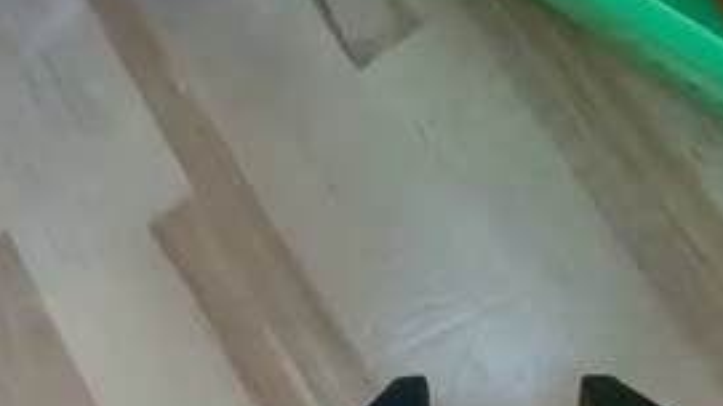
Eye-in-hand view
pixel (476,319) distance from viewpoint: 16.9 centimetres
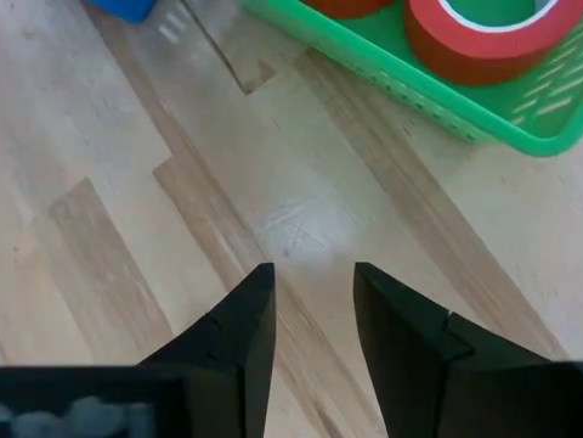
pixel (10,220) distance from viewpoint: 20.2 centimetres
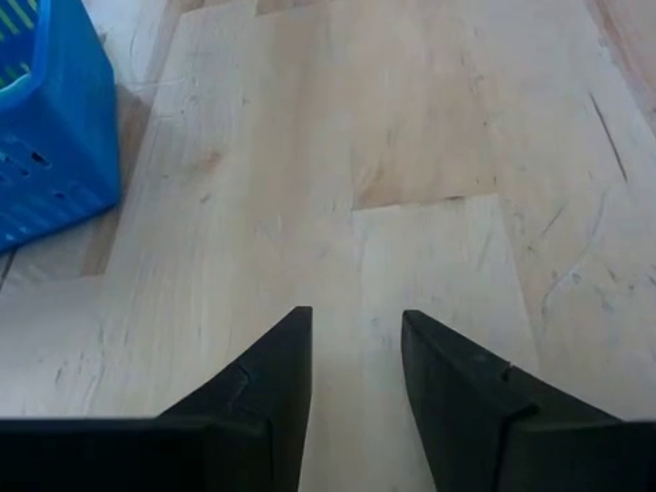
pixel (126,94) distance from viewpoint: 20.6 centimetres
